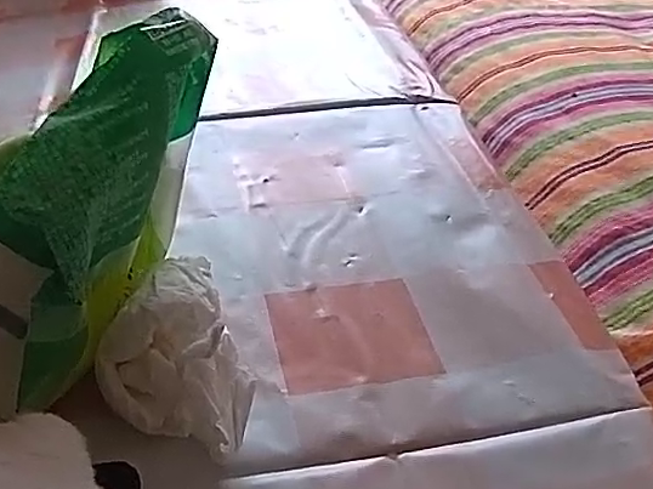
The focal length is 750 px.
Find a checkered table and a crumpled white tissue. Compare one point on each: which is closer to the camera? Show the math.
Checkered table: at (386, 341), depth: about 26.9 cm
Crumpled white tissue: at (174, 359), depth: about 23.0 cm
Comparison: 23.0 < 26.9
Closer to the camera: crumpled white tissue
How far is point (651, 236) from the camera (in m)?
0.330
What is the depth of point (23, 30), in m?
0.545
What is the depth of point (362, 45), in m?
0.490
